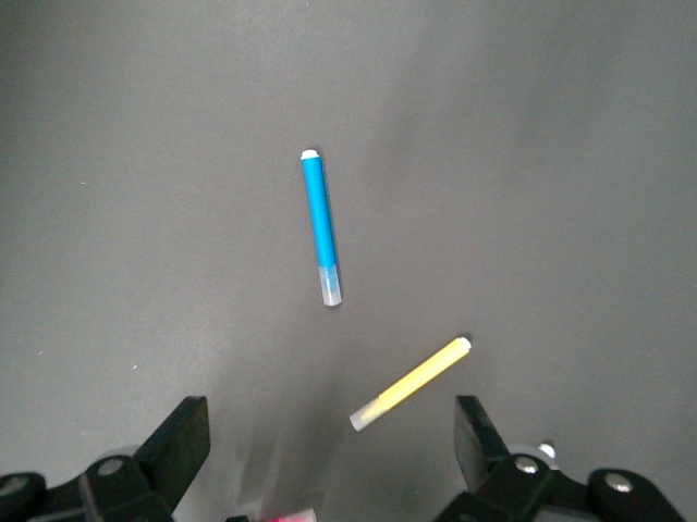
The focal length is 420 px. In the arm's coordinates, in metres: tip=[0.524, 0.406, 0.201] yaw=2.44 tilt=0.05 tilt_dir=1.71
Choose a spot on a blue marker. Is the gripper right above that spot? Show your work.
Blue marker: pixel (310, 162)
Going straight down, the gripper lands at: (328, 296)
Gap right in the image ≈ -0.012 m
Gap up in the image ≈ 0.114 m
Image right, in the arm's axes = (cos(yaw), sin(yaw)) = (cos(2.44), sin(2.44)) = (-0.764, 0.645)
Image up, in the arm's axes = (-sin(yaw), cos(yaw)) = (-0.645, -0.764)
Move = gap right · image right + gap up · image up = -0.012 · (-0.764, 0.645) + 0.114 · (-0.645, -0.764) = (-0.064, -0.095) m
Target = tip + move = (0.524, 0.406) + (-0.064, -0.095) = (0.460, 0.311) m
Distance to move = √((-0.064)² + (-0.095)²) = 0.115 m
Lined up (within 0.02 m)? 0.115 ≥ 0.02, so no
